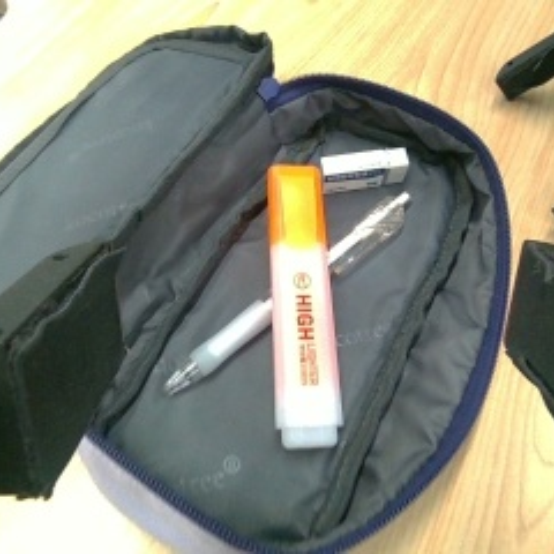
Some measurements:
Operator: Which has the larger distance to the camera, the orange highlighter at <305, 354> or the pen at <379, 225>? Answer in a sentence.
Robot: Between the orange highlighter at <305, 354> and the pen at <379, 225>, the one lying at greater depth is the pen.
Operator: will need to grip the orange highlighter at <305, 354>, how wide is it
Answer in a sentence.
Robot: The orange highlighter at <305, 354> is approximately 2.3 cm in width.
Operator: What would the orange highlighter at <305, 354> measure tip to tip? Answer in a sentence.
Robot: End to end, the orange highlighter at <305, 354> spans about 12.1 cm.
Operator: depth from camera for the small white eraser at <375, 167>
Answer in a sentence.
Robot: From where the picture was taken, the small white eraser at <375, 167> is about 24.3 cm away.
